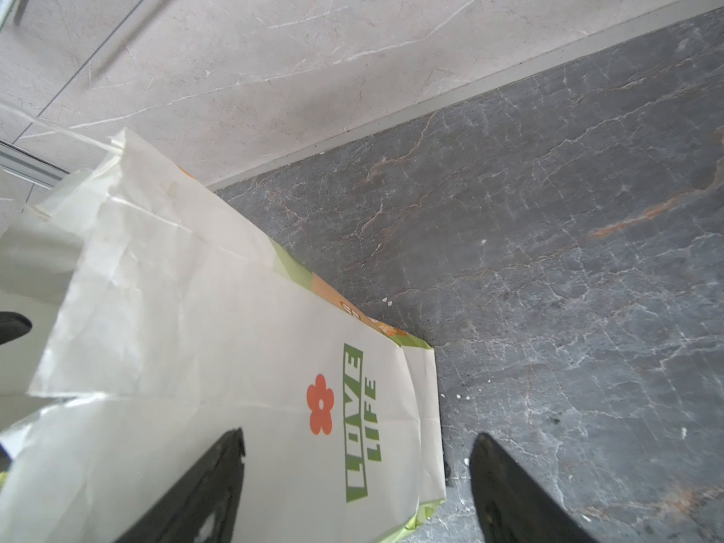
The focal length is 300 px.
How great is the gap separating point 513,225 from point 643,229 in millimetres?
87

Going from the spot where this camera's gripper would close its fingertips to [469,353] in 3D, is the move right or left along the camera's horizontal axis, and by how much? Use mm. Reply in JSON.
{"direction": "right", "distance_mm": 96}

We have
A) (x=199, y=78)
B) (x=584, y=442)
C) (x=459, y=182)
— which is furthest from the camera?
(x=199, y=78)

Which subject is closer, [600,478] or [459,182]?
[600,478]

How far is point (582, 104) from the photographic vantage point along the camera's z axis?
0.276 metres

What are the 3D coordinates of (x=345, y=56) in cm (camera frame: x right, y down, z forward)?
(-2.0, -22.8, 34.4)

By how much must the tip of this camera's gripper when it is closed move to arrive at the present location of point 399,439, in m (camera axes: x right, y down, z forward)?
(0.028, 0.058, 0.114)

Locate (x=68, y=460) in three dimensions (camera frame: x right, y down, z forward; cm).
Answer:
(-7.2, 4.4, 7.3)

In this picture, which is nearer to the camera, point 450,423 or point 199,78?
point 450,423

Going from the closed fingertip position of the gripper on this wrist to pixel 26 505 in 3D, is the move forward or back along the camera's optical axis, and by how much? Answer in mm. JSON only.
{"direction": "back", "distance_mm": 27}

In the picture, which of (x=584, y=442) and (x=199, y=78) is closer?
(x=584, y=442)

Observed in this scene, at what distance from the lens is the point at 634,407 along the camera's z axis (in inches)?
8.13

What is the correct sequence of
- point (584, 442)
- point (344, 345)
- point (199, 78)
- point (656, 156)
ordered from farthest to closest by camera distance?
1. point (199, 78)
2. point (656, 156)
3. point (584, 442)
4. point (344, 345)

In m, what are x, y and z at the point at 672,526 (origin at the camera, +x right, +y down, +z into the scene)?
(0.186, 0.142, 0.185)

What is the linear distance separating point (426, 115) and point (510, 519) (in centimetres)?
37.2

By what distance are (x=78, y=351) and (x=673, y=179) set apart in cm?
35.2

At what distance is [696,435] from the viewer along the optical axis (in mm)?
190

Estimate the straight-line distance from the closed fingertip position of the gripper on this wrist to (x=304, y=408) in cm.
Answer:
5.4

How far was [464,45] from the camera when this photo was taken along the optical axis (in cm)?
32.2

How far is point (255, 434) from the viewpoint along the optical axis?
0.114m

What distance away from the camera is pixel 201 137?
487mm

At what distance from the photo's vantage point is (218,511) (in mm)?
75

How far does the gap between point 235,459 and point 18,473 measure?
0.153 ft

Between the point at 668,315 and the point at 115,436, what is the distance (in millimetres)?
305

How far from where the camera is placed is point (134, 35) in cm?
34.2

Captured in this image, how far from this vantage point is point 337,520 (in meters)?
0.140

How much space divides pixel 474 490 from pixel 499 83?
1.185 feet
